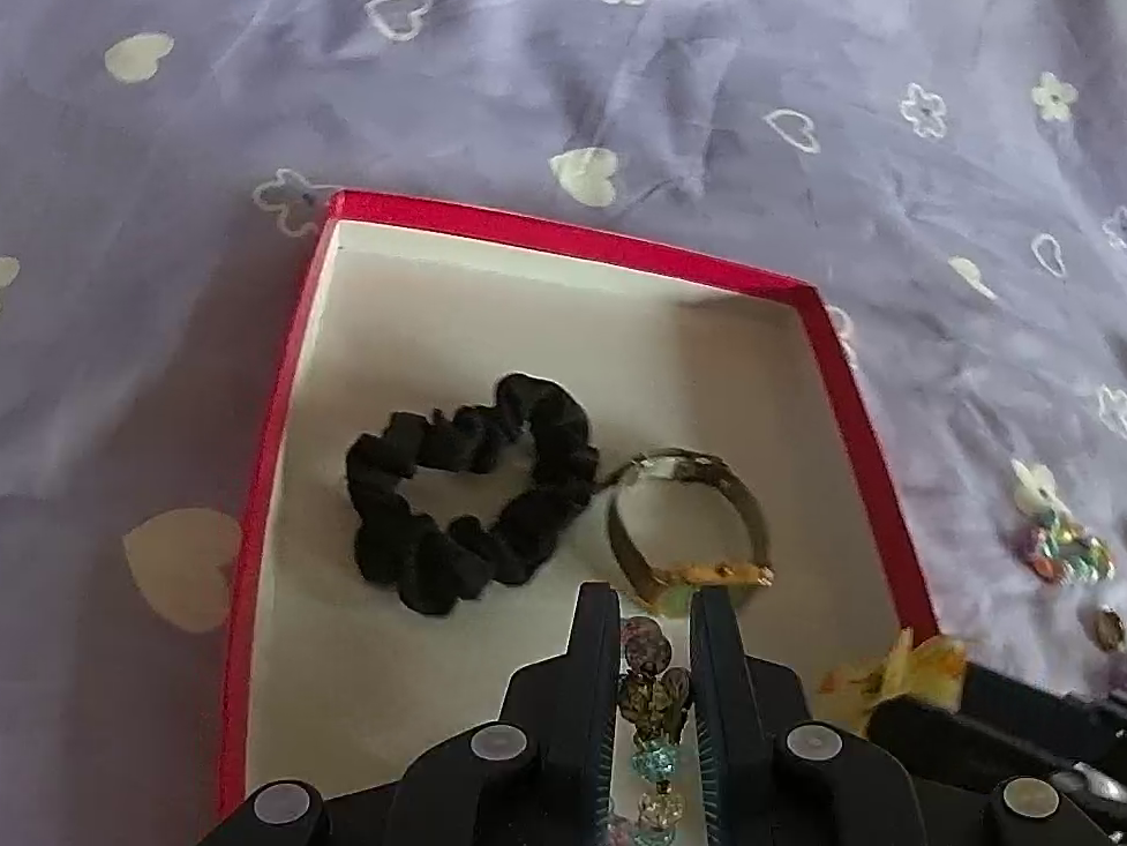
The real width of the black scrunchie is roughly 0.052 metres.
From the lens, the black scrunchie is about 0.186 metres away.
